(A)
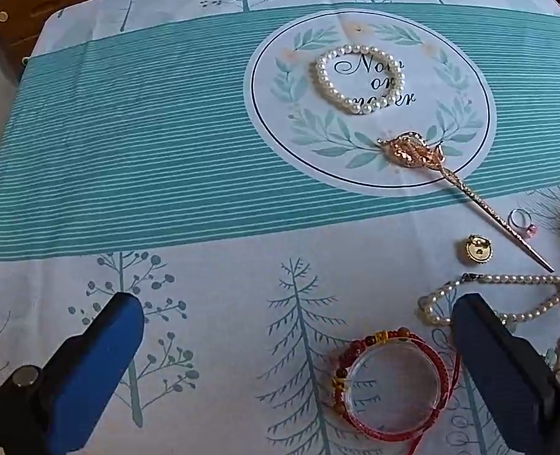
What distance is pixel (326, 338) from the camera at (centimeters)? 20.0 cm
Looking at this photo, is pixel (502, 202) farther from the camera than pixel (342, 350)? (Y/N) Y
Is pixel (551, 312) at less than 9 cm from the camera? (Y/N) N
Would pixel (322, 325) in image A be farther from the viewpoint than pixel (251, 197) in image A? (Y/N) N
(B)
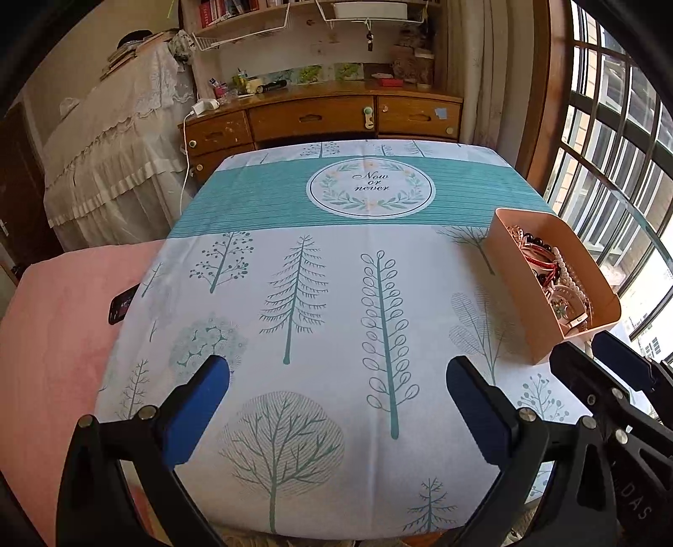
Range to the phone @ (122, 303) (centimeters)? 45.2 cm
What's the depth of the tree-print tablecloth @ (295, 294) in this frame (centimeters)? 25.7 cm
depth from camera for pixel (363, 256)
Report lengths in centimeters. 28.2 cm
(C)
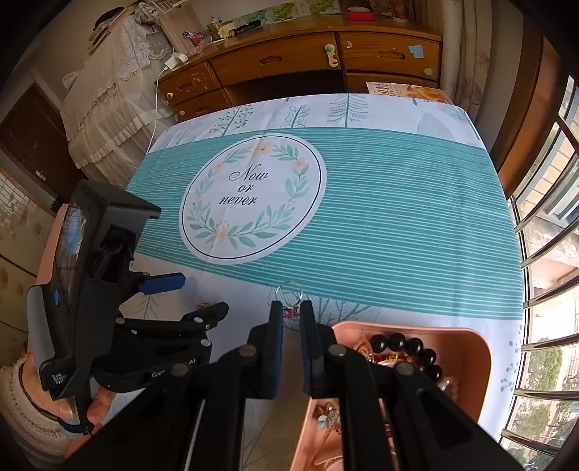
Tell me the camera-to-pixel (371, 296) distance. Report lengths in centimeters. 17.8 cm
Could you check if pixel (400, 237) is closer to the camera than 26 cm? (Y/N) Y
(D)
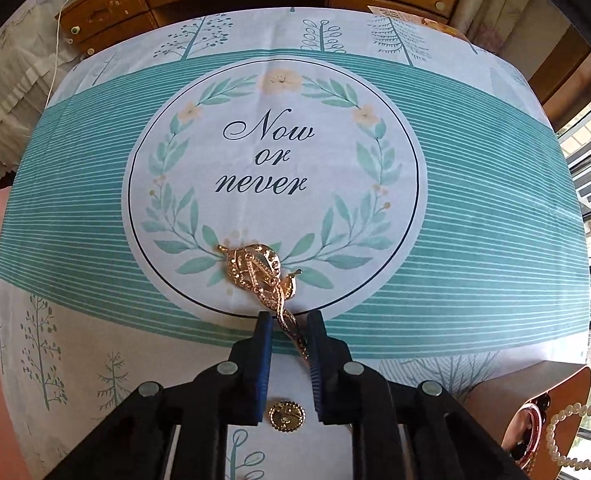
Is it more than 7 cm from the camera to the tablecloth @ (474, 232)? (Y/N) Y
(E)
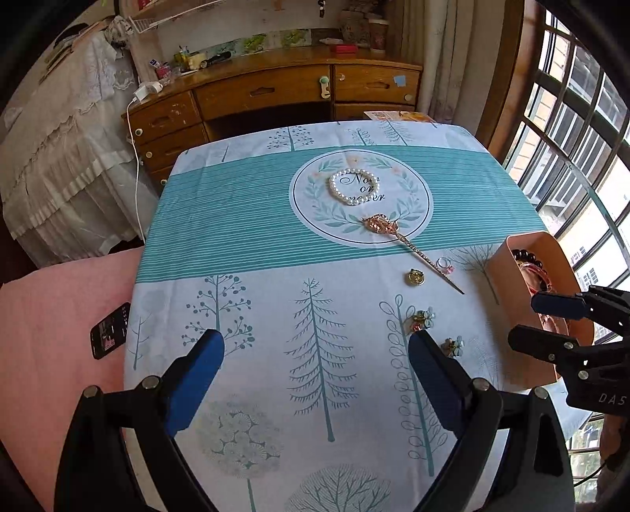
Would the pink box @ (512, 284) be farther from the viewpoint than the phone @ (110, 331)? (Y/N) N
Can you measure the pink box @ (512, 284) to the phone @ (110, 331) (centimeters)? 68.8 cm
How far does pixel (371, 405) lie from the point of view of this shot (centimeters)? 18.8 cm
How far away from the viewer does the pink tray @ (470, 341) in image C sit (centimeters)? 11.1 cm
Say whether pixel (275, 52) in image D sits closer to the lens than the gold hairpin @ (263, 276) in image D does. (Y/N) N
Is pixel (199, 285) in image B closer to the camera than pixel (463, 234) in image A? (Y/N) N
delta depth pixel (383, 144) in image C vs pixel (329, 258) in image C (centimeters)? 3.9 cm
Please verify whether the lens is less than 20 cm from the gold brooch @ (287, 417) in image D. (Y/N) Y
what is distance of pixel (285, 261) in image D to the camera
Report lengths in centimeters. 13.5 cm
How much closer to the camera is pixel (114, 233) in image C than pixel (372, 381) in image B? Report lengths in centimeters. 12.0 cm
